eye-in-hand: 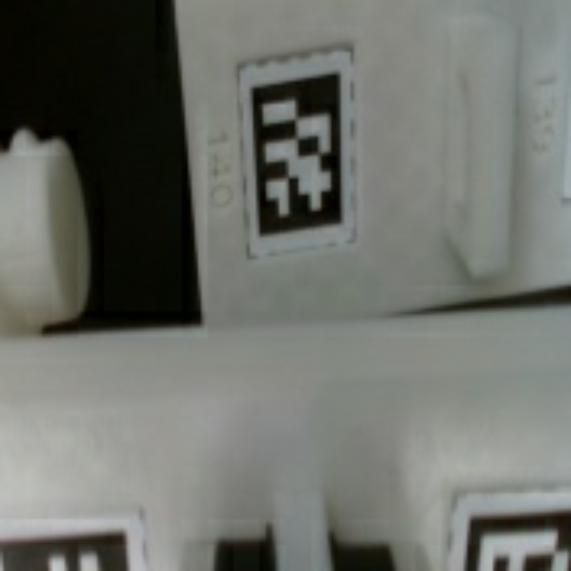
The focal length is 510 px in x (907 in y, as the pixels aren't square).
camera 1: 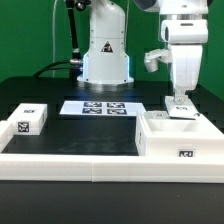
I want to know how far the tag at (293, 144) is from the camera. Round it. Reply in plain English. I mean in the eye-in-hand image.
Its depth is about 5 inches.
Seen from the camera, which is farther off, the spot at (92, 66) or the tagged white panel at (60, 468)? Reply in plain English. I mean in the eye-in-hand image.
The spot at (92, 66) is further away.
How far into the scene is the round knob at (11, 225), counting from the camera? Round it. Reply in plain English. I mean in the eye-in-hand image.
Around 4 inches.
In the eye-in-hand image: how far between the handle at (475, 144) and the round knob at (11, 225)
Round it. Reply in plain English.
I'd say 3 inches.
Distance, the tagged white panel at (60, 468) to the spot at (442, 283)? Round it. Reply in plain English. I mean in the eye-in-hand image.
Roughly 4 inches.
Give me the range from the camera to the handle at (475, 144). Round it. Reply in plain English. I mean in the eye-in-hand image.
The camera is 4 inches from the handle at (475, 144).
